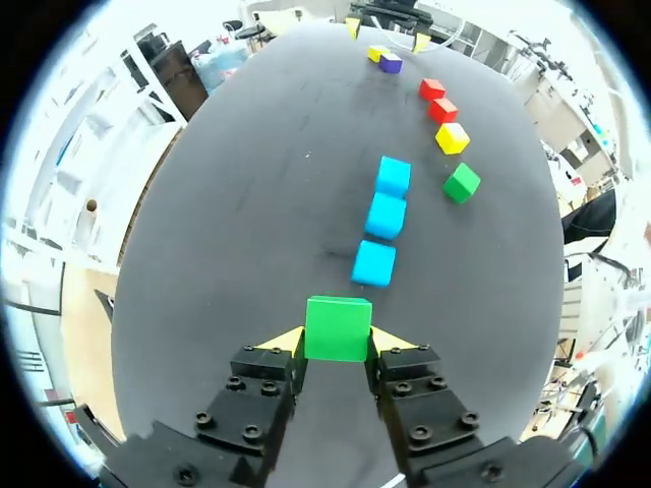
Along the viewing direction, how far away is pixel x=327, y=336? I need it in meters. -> approx. 0.099 m
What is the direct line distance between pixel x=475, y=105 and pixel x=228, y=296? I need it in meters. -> approx. 0.503 m
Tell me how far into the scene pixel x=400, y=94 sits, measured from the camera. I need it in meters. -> approx. 0.267 m
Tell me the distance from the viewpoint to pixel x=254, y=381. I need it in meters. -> approx. 0.065 m
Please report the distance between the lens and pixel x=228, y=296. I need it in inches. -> approx. 7.7 in
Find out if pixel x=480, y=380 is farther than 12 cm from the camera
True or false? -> true
